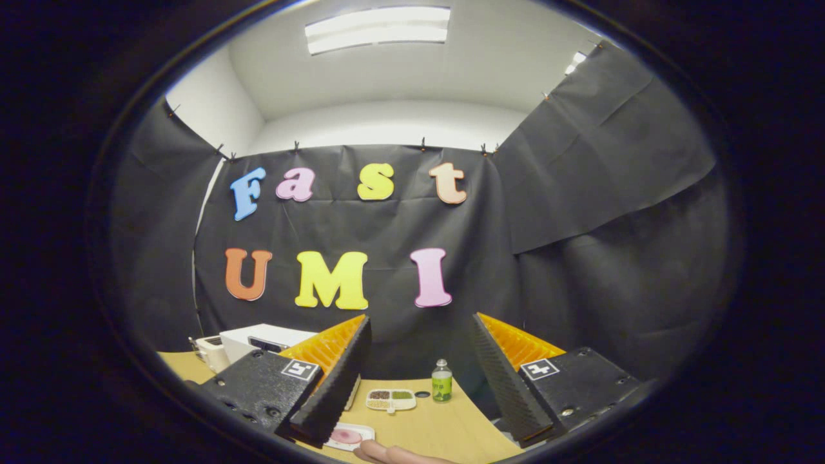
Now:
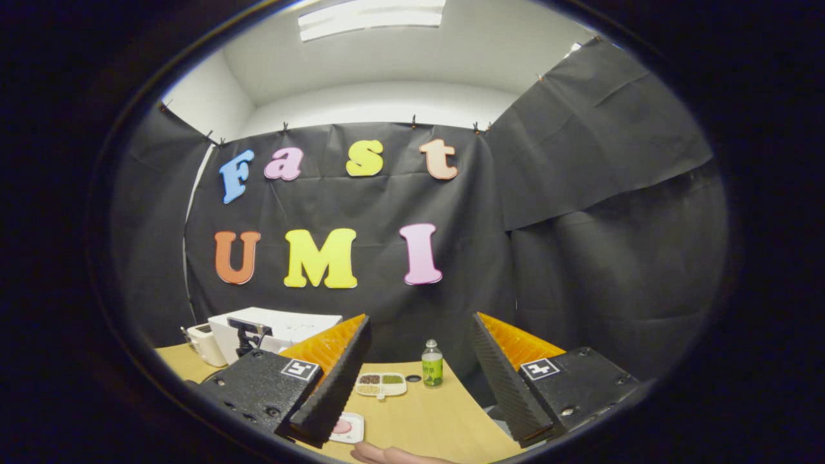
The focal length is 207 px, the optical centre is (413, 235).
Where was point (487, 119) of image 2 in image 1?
[495, 140]
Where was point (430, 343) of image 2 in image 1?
[441, 362]
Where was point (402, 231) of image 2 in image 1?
[413, 255]
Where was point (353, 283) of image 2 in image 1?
[364, 305]
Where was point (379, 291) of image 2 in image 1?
[389, 313]
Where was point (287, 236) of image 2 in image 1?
[299, 257]
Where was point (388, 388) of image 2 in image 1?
[398, 403]
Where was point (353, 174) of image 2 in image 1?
[364, 198]
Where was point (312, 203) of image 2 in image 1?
[324, 226]
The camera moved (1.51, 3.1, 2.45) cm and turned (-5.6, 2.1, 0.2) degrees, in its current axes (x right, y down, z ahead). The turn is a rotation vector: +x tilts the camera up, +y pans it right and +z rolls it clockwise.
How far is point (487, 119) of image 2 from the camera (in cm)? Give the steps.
Same point in image 1: (495, 140)
Lens distortion: too large to triangulate
Estimated depth ≈ 126.6 cm
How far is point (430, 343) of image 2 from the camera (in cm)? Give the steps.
Same point in image 1: (441, 362)
Lens distortion: too large to triangulate
Estimated depth ≈ 51.8 cm
